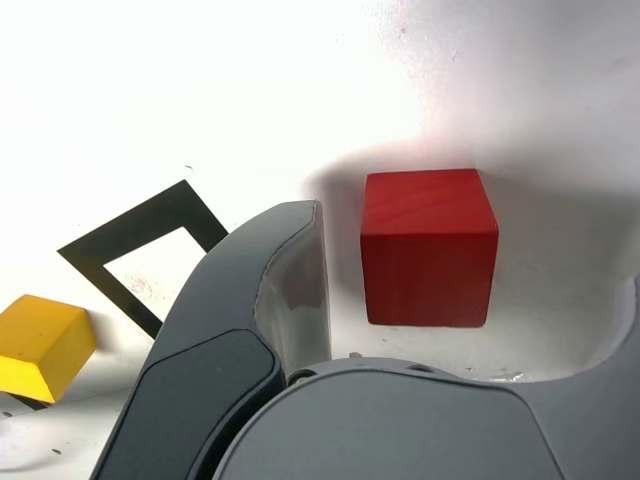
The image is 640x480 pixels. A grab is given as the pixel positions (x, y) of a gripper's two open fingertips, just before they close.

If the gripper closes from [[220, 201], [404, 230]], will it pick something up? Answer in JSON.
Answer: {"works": false, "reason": "finger_hits_object"}

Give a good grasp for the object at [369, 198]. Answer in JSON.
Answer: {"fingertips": [[339, 231], [510, 229]]}

